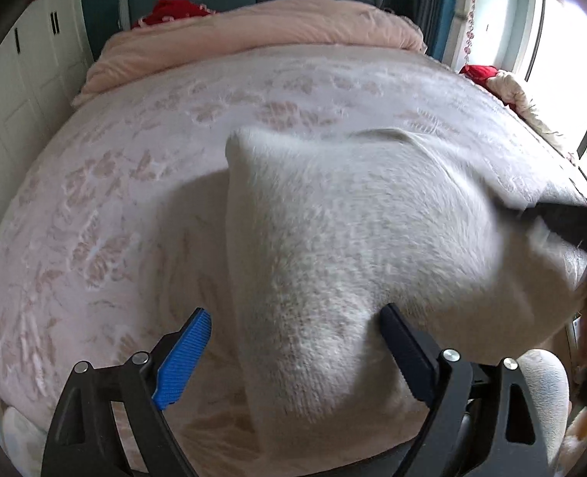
<question>i need the depth for point (336,108)</question>
<answer>13.5 in</answer>
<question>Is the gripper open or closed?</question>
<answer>The gripper is open.</answer>
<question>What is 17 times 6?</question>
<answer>17 times 6 is 102.</answer>
<question>Which is farther away in this picture, point (146,224) or the pink floral bedspread at pixel (101,192)?</question>
<answer>the pink floral bedspread at pixel (101,192)</answer>
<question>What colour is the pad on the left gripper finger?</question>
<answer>The pad on the left gripper finger is blue.</answer>
<question>Report the depth value at point (264,122).</question>
<answer>12.3 in</answer>
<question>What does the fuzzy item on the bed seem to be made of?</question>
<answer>It seems to be made of a soft, fleecy fabric.</answer>
